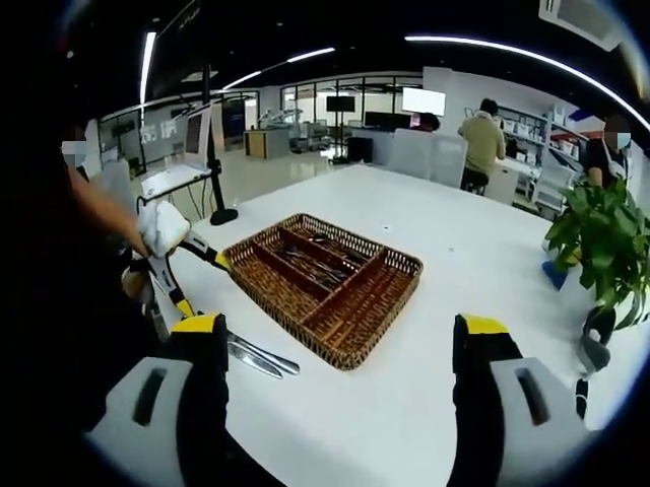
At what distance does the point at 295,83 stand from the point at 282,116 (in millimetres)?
1439

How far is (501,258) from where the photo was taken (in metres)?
0.47

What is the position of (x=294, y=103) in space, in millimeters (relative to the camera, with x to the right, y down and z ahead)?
(-1337, -3844, 5906)

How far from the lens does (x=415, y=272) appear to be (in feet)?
1.35

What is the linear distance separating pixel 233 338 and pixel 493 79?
19.450ft

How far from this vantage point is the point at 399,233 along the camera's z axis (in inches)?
23.06

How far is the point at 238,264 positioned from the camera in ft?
1.48

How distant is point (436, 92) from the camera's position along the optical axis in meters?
2.37

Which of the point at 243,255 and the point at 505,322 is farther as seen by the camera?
the point at 243,255

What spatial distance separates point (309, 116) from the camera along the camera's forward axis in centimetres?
593.9

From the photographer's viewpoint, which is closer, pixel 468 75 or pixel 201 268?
pixel 201 268

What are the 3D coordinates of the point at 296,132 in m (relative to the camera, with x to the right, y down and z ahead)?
(-1.092, -2.528, 5.359)

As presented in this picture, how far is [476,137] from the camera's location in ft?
5.60

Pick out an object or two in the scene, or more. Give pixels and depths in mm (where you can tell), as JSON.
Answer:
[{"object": "knives", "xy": [257, 360], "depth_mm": 262}, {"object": "basket", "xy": [384, 310]}, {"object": "potted plant", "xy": [599, 239]}]

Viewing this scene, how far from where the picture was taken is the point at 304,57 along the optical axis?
12.988 ft

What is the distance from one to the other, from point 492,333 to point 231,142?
6819 mm

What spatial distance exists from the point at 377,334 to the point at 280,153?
212.79 inches
